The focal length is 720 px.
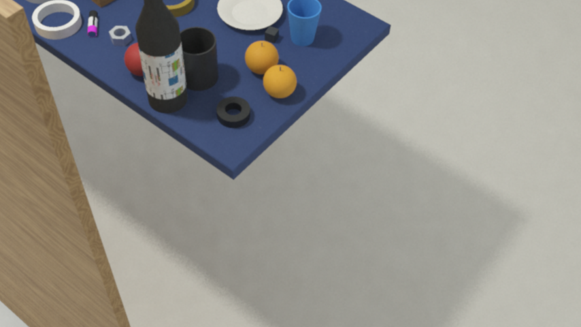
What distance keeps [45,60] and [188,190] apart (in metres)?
0.807

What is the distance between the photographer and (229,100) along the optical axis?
4.532 ft

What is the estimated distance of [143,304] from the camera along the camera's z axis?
6.811 ft

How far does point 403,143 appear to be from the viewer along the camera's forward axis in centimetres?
247.2

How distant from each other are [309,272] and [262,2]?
901mm

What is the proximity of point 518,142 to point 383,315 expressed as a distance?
33.08 inches

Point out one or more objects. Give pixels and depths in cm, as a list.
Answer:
- cube (271,35): 149.2 cm
- battery (92,24): 149.8 cm
- cup (302,25): 145.1 cm

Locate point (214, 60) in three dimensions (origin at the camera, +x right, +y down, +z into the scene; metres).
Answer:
(-0.146, -0.197, 1.385)

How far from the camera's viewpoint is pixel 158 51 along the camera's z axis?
1.251m

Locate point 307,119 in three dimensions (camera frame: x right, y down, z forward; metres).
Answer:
(0.061, -0.154, 2.522)

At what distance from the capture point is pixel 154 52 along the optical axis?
1.253 meters

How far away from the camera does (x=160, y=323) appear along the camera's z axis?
6.696 feet

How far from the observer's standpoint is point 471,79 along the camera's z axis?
266.9 cm

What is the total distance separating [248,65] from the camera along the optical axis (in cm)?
142.4

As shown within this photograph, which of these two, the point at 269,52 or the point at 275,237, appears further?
the point at 275,237

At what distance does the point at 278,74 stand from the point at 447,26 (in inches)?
64.86

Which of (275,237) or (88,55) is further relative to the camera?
(275,237)

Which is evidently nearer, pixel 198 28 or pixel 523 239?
pixel 198 28
